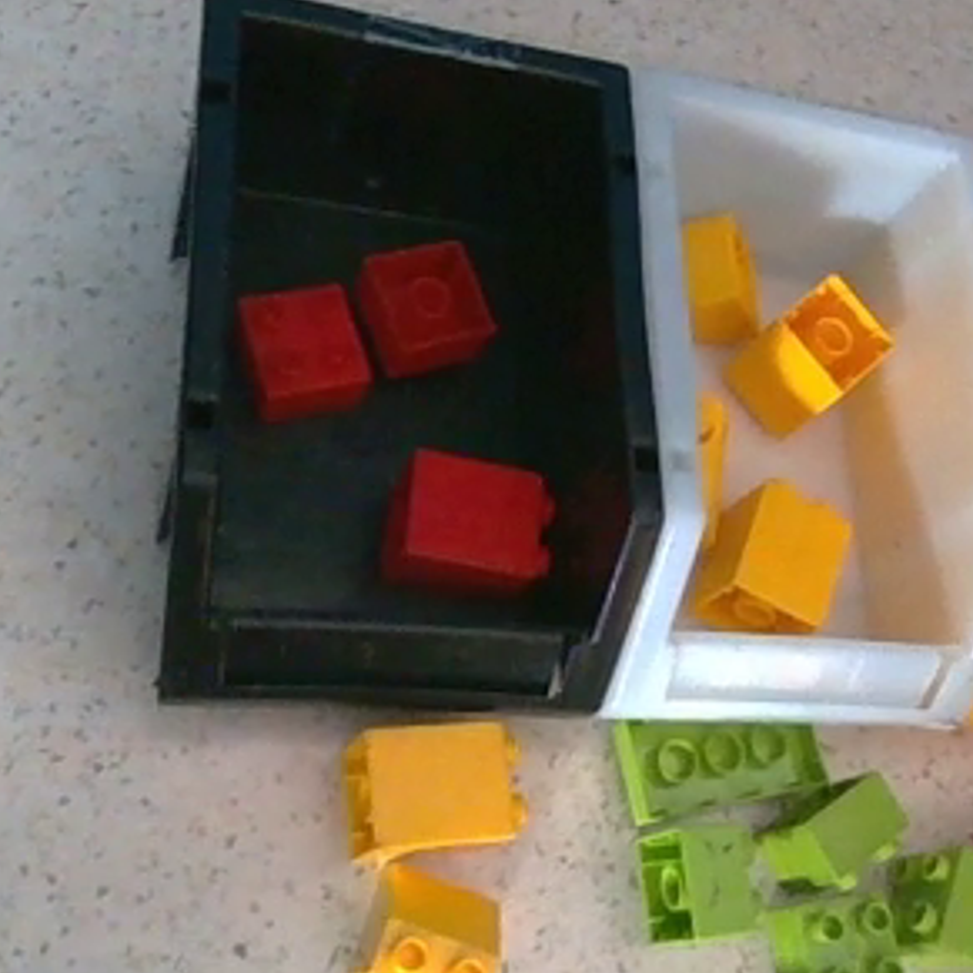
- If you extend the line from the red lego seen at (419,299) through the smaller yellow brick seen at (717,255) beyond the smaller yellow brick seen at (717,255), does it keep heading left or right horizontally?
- right
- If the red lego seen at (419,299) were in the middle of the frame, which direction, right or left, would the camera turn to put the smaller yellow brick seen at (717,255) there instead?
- right
